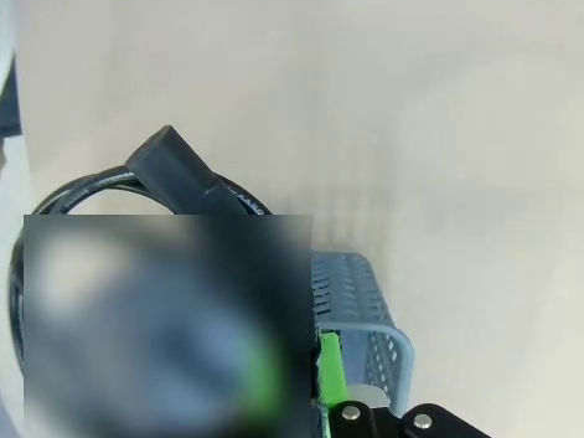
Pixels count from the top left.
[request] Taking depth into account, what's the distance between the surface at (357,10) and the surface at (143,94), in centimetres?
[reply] 17cm.
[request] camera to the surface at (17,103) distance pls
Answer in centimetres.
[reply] 34cm.
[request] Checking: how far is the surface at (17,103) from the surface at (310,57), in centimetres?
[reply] 25cm.
